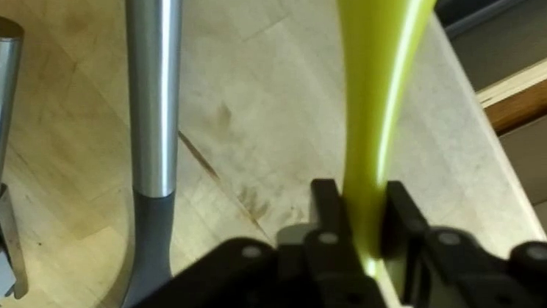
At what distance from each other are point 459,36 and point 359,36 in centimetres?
24.8

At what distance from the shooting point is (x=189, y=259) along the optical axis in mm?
283

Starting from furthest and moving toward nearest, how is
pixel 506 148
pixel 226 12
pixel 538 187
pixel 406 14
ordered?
pixel 506 148 → pixel 538 187 → pixel 226 12 → pixel 406 14

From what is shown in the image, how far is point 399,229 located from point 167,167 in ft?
0.381

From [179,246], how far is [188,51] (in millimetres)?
108

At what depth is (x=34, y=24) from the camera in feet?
0.729

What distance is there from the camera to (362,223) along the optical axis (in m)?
0.157

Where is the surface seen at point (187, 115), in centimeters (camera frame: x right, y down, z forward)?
(-3.8, -1.7, 23.8)

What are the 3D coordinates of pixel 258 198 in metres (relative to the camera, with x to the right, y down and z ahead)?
(-0.007, 0.021, 0.258)

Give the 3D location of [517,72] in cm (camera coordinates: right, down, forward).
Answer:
(13.9, -4.6, 31.2)

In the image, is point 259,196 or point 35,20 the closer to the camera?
point 35,20

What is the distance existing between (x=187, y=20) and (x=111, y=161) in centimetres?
8.2

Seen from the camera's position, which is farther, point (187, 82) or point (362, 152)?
point (187, 82)

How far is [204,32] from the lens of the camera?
0.714ft

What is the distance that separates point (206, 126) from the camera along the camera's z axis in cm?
24.0

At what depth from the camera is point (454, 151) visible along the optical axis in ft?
0.769

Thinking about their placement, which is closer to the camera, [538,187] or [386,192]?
[386,192]

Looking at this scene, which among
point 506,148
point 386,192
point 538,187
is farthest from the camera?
point 506,148

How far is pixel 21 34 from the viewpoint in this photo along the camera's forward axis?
0.200 meters

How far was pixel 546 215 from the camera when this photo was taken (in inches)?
35.37

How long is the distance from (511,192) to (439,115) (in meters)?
0.052

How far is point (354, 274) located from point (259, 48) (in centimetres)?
13.3

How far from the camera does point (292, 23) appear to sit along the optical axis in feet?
0.695
